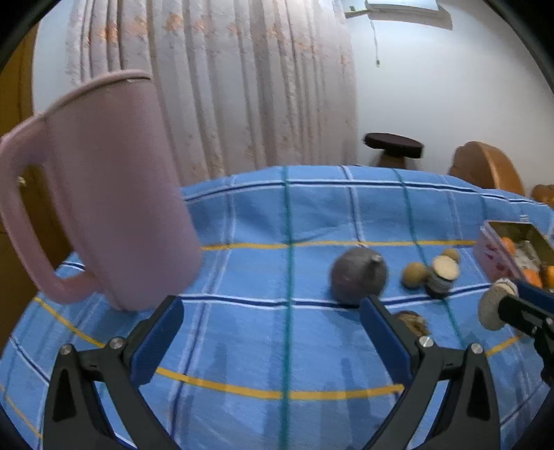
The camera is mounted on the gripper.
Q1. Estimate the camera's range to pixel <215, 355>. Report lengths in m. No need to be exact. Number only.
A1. 0.14

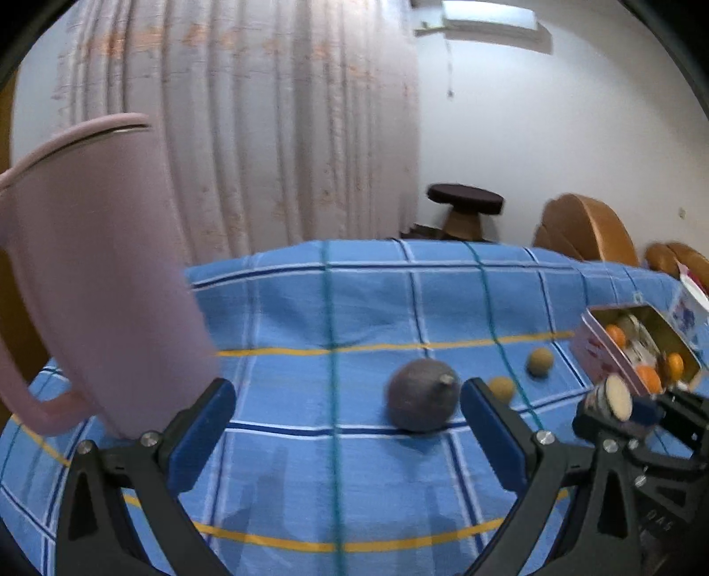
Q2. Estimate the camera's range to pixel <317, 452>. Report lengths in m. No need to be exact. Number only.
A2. 0.15

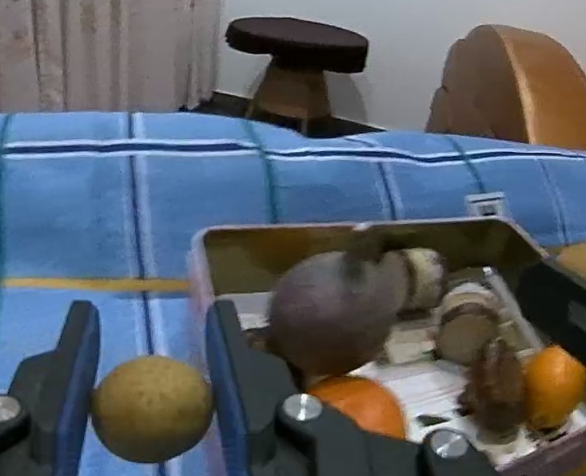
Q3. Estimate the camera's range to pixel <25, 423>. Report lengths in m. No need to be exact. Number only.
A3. 0.07

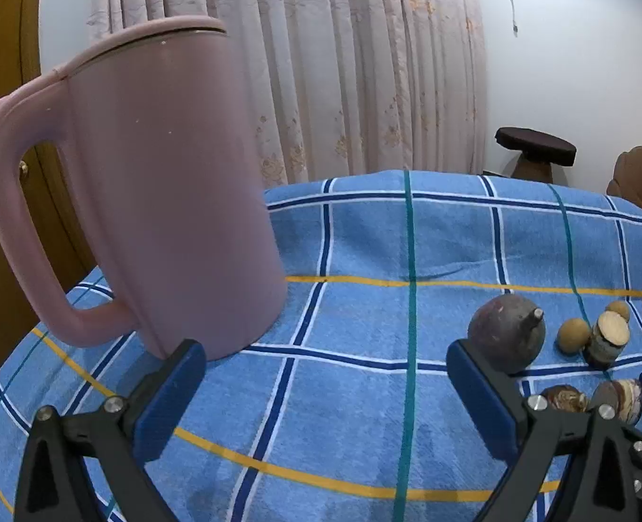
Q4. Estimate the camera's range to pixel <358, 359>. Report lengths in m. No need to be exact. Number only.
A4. 0.18

